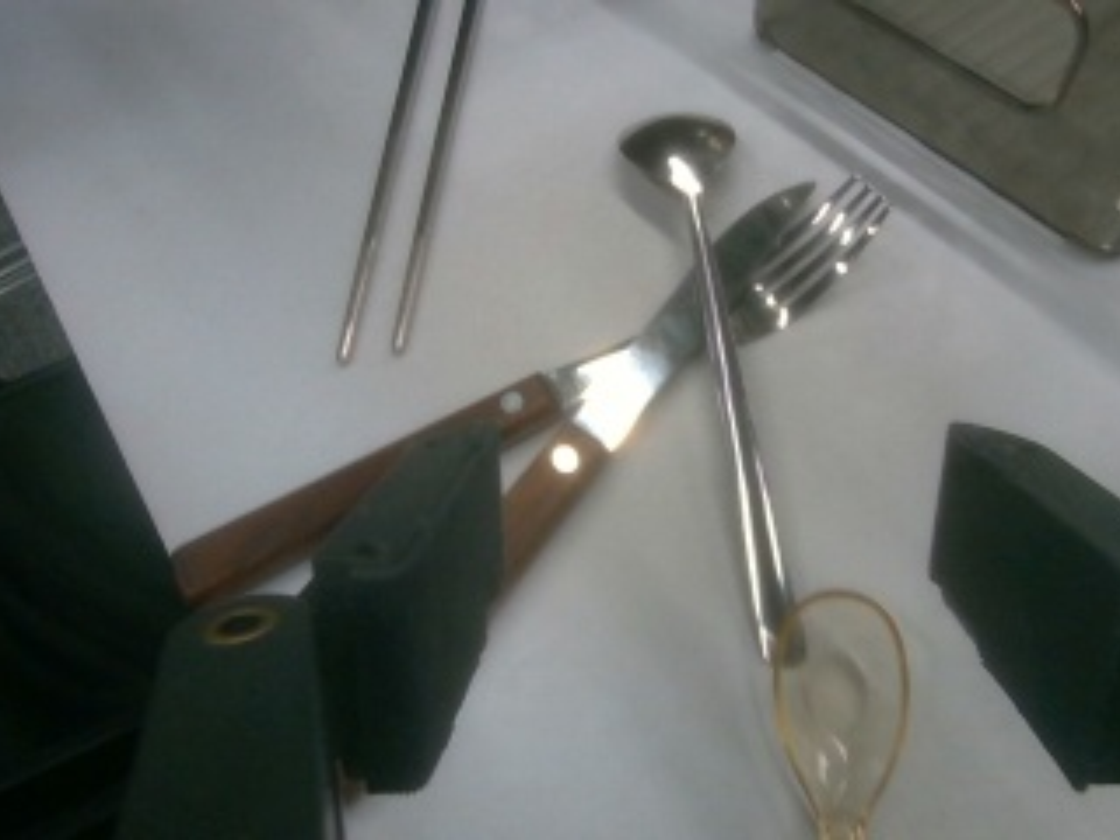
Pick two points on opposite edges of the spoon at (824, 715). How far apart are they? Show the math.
Physical size ≈ 2.7 cm
Edges: (778, 715), (908, 715)
Size in the image = 908 - 778 = 130 px
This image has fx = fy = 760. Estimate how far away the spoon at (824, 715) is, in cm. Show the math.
Distance = focal length × physical size / size in the image = 760 × 2.7 / 130 = 15.8 cm
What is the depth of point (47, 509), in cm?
26.0
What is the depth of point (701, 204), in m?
0.220
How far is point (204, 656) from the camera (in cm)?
6.1
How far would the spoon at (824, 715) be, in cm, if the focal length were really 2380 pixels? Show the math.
Distance = focal length × physical size / size in the image = 2380 × 2.7 / 130 = 49.4 cm
